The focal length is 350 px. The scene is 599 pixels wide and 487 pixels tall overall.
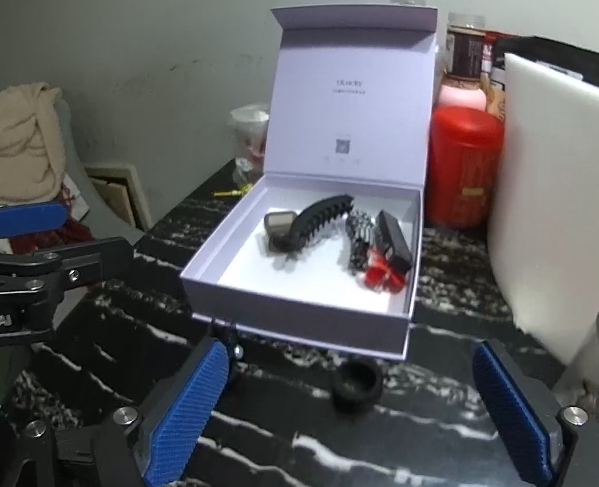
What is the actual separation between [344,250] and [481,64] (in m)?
0.35

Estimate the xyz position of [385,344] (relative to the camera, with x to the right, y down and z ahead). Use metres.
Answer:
(0.076, 0.092, 0.301)

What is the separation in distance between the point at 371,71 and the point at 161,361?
0.43m

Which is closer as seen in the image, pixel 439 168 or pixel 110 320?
pixel 110 320

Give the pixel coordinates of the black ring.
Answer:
(356, 385)

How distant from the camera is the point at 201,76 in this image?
2.379 ft

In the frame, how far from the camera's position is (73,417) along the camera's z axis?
0.27 metres

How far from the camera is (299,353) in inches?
12.66

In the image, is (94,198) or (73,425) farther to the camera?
(94,198)

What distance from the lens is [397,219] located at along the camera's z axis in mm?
471

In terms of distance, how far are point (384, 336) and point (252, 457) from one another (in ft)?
0.51

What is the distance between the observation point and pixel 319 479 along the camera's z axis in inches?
8.79

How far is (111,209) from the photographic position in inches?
42.00

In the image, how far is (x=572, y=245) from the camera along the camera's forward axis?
9.23 inches

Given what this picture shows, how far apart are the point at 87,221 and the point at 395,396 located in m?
0.96

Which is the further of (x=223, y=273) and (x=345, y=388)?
(x=223, y=273)

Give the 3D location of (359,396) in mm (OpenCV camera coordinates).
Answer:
(44, 120, 253)

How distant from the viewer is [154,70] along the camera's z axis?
0.76 metres
